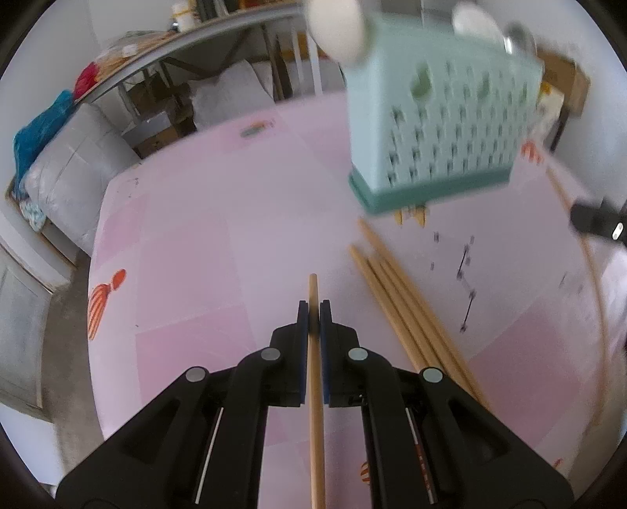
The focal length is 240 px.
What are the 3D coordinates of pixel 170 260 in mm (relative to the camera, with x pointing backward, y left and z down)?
(-189, 130, 10)

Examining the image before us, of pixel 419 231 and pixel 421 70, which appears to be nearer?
pixel 421 70

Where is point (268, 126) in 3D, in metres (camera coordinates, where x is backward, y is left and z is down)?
(-0.315, 0.068, -0.179)

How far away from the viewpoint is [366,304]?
0.493ft

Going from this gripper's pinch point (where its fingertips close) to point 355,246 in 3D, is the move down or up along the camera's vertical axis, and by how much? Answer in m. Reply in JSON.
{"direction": "up", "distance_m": 0.036}

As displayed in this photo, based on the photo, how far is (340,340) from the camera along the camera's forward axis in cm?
8.9

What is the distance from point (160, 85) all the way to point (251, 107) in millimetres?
877

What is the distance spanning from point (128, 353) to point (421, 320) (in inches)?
8.70

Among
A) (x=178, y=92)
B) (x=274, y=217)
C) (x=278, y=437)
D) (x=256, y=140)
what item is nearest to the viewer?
(x=278, y=437)

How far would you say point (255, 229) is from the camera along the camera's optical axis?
198mm

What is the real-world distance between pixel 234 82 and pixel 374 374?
4.911 ft

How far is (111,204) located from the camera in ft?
0.88

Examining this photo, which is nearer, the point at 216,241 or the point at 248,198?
the point at 216,241

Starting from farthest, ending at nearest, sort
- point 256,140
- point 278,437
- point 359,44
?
point 256,140
point 278,437
point 359,44

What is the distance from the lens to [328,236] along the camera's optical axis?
7.31 inches

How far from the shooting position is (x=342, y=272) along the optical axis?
0.543 feet

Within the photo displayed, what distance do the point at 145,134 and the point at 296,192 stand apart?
1.17m

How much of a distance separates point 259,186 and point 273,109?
0.713 feet

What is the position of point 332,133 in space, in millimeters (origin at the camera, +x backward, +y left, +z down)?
(-281, -21, -147)

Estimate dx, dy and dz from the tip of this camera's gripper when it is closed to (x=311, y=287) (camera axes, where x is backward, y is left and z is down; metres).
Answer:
(-0.008, 0.002, -0.013)

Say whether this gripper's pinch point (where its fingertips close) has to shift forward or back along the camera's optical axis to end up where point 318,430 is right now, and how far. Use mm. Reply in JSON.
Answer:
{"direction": "back", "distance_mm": 34}

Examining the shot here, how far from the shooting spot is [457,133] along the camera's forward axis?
14.0 centimetres

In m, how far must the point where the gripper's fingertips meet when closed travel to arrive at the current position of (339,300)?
0.03

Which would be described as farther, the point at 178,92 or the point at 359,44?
the point at 178,92

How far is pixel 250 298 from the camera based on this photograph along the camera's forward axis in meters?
0.16

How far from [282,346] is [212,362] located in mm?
81

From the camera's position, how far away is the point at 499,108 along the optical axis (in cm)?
12.2
